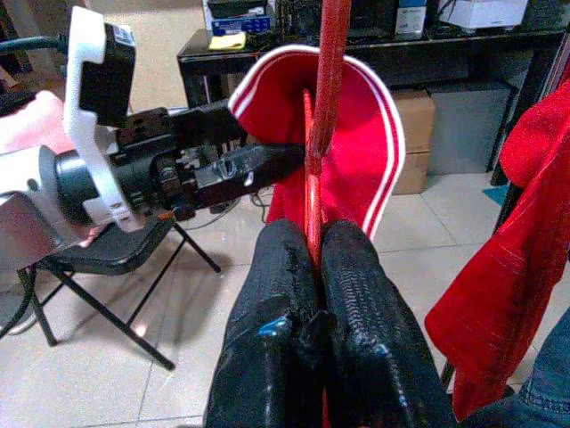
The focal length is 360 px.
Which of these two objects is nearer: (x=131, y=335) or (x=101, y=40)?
(x=101, y=40)

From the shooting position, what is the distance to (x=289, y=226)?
0.086 m

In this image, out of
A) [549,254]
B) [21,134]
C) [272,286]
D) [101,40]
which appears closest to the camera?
[272,286]

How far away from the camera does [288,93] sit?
18.1 centimetres

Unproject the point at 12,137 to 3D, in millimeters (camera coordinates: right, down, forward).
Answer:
(-616, -162, 803)

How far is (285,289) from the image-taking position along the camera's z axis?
2.53 inches

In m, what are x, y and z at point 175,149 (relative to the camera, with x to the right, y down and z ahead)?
(-0.062, -0.034, 0.201)

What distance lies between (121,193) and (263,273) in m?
0.153

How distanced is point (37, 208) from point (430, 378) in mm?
208

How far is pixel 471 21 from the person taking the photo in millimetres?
1168

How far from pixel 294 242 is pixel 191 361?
1.055m

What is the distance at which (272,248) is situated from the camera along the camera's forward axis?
0.076 meters

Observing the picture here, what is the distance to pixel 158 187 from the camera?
200 millimetres

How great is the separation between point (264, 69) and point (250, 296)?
13.1 centimetres

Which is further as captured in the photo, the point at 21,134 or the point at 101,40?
the point at 21,134

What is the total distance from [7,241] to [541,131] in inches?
20.80

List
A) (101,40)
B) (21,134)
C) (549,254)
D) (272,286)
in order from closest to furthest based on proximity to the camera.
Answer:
(272,286)
(101,40)
(549,254)
(21,134)

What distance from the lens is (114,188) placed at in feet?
0.629

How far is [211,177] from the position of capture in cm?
19.8

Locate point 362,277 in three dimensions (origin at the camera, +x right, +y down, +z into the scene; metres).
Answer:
(0.015, 0.013, 0.067)

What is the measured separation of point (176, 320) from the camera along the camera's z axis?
1128 millimetres

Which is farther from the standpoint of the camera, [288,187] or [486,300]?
[486,300]
